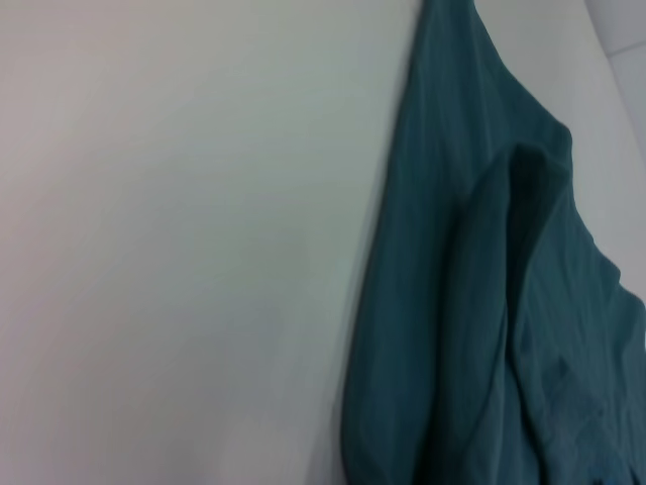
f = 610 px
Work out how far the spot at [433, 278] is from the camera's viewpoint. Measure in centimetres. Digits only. 26.9
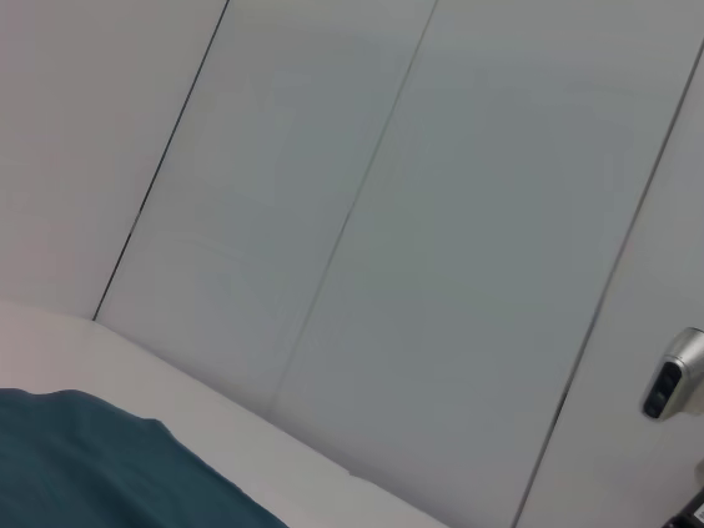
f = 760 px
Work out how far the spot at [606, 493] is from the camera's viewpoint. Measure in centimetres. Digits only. 87.0
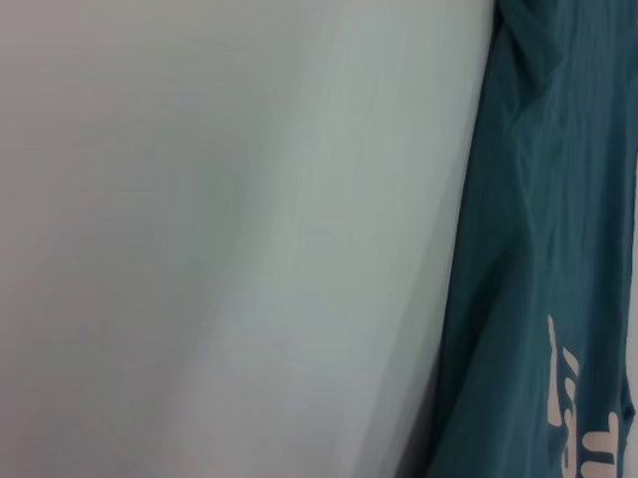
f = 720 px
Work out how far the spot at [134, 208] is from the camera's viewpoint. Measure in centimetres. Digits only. 11.4
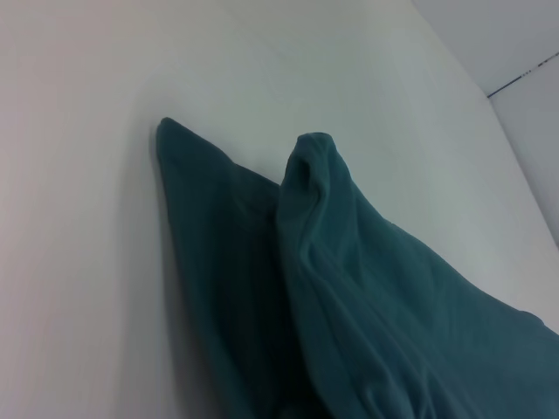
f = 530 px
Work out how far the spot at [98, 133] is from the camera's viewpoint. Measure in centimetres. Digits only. 21.4
